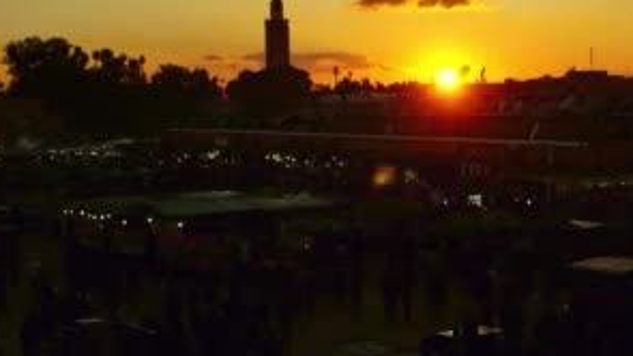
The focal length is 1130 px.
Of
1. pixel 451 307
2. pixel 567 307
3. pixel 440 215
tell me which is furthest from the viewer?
pixel 440 215

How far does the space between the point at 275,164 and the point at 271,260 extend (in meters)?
17.5

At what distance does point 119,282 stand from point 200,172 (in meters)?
12.8

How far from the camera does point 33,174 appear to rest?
29.1 metres

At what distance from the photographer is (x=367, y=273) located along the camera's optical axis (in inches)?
716

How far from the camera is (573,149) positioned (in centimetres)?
2623

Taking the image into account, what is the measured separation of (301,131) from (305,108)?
102ft

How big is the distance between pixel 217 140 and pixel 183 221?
2853 cm

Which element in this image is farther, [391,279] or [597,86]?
[597,86]

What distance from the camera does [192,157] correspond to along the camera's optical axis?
35.0m

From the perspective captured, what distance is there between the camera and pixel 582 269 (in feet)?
44.9

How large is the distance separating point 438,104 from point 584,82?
54.2ft

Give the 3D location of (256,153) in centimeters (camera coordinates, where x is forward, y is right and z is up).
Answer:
(3759, -197, 82)

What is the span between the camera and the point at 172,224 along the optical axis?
1937 cm

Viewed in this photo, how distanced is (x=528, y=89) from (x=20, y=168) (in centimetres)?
4027

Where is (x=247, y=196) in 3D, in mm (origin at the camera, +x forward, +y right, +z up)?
(20327, -1216, -321)

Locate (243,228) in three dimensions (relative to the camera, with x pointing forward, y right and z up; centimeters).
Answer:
(1943, -123, -85)

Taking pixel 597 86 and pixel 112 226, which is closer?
pixel 112 226

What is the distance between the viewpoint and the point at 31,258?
20.8 metres

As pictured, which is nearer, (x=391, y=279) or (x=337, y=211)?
(x=391, y=279)

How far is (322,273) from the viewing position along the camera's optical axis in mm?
16254

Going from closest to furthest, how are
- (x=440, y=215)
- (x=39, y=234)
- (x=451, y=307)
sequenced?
1. (x=451, y=307)
2. (x=440, y=215)
3. (x=39, y=234)

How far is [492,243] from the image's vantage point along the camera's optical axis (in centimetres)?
1696
